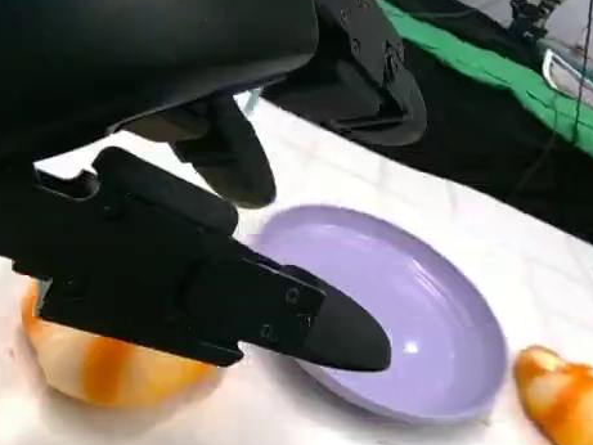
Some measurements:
The depth of the roll at [103, 362] is 23.2 centimeters.
A straight line from the point at [489, 395] to the point at [412, 387] would be 4.8 centimeters long.
The point at [264, 387] lies at roughly 29.4 centimeters from the camera.
The z-distance from the camera to the point at [412, 387] is 32.8 centimeters.
Relative to the camera, the point at [489, 395] sits at a depth of 31.7 centimeters.
